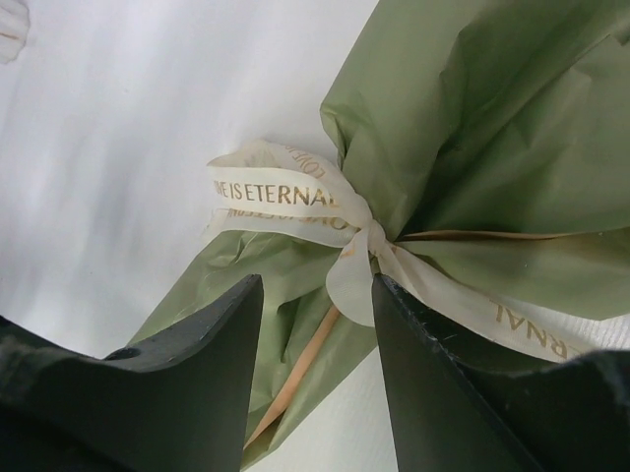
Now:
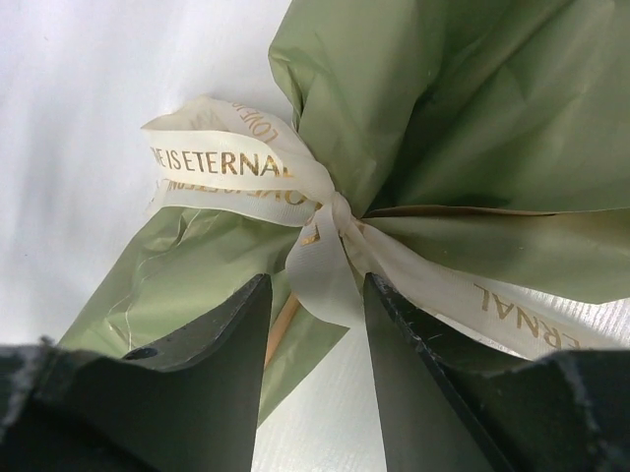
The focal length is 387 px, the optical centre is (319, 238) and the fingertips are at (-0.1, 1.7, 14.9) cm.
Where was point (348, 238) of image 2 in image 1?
[382, 258]
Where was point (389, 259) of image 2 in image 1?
[416, 276]
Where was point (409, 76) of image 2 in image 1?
[434, 128]
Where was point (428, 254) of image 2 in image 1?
[450, 272]
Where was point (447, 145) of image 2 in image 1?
[464, 184]
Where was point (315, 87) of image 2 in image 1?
[357, 135]
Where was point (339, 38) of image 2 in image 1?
[378, 98]
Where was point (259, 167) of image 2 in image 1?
[309, 198]
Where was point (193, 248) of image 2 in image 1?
[250, 264]
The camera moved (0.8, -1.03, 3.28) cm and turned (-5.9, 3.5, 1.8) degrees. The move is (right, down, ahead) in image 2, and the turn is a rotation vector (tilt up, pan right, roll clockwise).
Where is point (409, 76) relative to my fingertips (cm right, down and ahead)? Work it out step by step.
In image 1: (434, 128)
Lens distortion: small
Without the rotation = (434, 128) rotated by (5.9, -3.5, -1.8) degrees = (408, 82)
Shift in y = 82 − 76 = 6 px, too small to triangulate
Depth by eye ≈ 13.2 cm
Right of the camera = (x − centre x) × depth / focal length = (409 − 319) × 13.2 / 387 = 3.1 cm
Down from the camera = (y − centre y) × depth / focal length = (76 − 238) × 13.2 / 387 = -5.5 cm
Offset = (right, down, depth) − fingertips = (3.1, -5.5, 13.2) − (-0.1, 1.7, 14.9) = (3.2, -7.2, -1.7) cm
If I closed now, would that point be between the fingertips? no
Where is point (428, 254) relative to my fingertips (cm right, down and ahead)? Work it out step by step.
In image 1: (450, 272)
Lens distortion: small
Without the rotation = (450, 272) rotated by (5.9, -3.5, -1.8) degrees = (424, 228)
Shift in y = 228 − 254 = -26 px
Pixels from centre = 228 − 238 = -10 px
Depth = (focal length × move down − pixels from centre × move ahead) / shift = (387 × (-1.03) − (-10) × 3.28) / (-26) = (-398.61 − (-32.8)) / (-26) = -365.81 / (-26) = 14.1 cm
Right of the camera = (x − centre x) × depth / focal length = (428 − 319) × 14.1 / 387 = 4.0 cm
Down from the camera = (y − centre y) × depth / focal length = (254 − 238) × 14.1 / 387 = 0.6 cm
Offset = (right, down, depth) − fingertips = (4.0, 0.6, 14.1) − (-0.1, 1.7, 14.9) = (4.1, -1.1, -0.8) cm
If I closed now, would that point be between the fingertips? maybe
